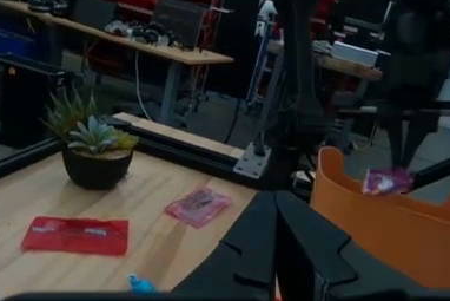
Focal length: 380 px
Input: Which thirds line could the red packet at 72,235 reach without crossing the centre of the frame: right or left?
Output: left
Input: Swinging the camera right or left: which one points it more at the orange bin at 434,240?
Output: right
